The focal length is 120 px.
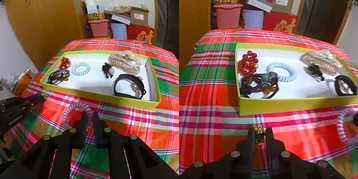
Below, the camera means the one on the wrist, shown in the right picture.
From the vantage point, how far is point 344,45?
1635 mm

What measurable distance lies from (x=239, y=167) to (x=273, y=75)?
13.5 cm

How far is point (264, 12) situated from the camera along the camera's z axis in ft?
3.02

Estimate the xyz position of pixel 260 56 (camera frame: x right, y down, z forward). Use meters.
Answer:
(-0.017, -0.072, 0.254)

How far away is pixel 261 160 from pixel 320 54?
262 millimetres

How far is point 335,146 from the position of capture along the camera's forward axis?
0.14m

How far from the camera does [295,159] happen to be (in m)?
0.07

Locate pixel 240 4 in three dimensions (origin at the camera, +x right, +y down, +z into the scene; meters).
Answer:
(-0.205, -0.684, 0.756)

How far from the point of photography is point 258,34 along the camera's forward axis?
35.8 cm

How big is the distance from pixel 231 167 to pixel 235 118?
8.6 centimetres

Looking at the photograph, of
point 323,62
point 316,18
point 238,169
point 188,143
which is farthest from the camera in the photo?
point 316,18

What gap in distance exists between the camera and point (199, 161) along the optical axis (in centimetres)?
6.0

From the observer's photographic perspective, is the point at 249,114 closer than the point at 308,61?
Yes

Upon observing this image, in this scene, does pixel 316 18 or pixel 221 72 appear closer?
pixel 221 72

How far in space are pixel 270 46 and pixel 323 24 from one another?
2035mm

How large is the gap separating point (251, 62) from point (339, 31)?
123.2 centimetres

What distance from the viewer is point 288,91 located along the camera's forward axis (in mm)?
196

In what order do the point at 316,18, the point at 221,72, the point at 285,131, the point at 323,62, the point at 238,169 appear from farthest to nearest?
1. the point at 316,18
2. the point at 323,62
3. the point at 221,72
4. the point at 285,131
5. the point at 238,169

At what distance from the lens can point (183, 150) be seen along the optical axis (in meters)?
0.10

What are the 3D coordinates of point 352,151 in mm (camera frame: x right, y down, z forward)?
(135, 94, 137)

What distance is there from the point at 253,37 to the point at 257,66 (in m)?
0.18

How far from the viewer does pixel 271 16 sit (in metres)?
0.98

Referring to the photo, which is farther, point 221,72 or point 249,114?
point 221,72
